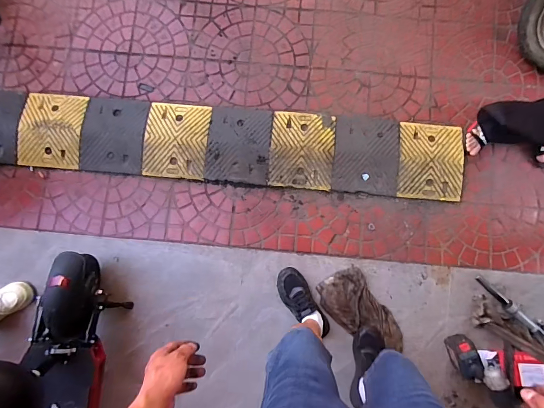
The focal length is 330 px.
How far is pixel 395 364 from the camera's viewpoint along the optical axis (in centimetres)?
74.9

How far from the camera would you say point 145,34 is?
1398 mm

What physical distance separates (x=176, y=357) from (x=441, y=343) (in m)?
1.055

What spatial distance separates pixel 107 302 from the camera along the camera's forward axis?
3.842ft

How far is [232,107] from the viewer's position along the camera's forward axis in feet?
4.315

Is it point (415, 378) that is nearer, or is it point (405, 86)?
point (415, 378)

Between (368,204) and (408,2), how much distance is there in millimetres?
865

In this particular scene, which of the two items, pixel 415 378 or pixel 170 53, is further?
pixel 170 53

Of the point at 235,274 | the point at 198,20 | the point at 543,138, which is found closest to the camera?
the point at 543,138

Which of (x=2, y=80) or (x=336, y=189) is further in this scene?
(x=2, y=80)

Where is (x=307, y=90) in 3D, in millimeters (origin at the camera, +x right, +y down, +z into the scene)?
(145, -456, 1319)

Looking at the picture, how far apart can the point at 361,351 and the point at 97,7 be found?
68.43 inches

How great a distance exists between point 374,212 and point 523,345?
23.94 inches

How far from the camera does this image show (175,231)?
126.7 centimetres

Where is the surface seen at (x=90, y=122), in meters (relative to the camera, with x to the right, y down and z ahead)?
(-0.710, -0.318, 1.331)

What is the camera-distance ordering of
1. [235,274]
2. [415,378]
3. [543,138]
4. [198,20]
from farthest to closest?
[198,20] → [235,274] → [543,138] → [415,378]

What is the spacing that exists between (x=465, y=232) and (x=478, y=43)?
0.768m

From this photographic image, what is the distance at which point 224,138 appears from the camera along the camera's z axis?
1.285 metres

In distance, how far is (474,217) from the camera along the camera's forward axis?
1205mm

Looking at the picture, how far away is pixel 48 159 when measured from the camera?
1326 millimetres

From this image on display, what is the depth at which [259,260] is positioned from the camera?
124.3 centimetres

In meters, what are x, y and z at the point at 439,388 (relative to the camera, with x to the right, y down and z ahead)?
(0.620, 0.680, 1.178)

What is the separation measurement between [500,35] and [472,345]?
1214 millimetres
